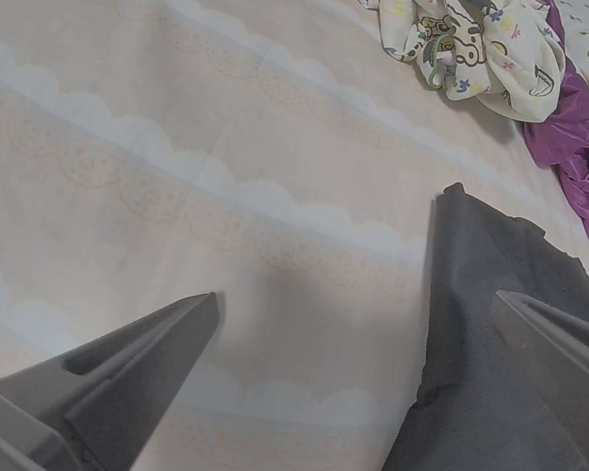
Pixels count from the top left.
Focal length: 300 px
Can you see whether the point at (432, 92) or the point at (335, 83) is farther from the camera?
the point at (432, 92)
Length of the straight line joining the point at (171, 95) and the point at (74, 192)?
2.3 inches
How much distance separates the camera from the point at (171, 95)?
4.8 inches
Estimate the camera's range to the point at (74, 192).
4.0 inches
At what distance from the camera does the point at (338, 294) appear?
5.2 inches
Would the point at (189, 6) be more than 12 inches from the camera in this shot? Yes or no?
no
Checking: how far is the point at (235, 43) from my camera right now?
5.4 inches
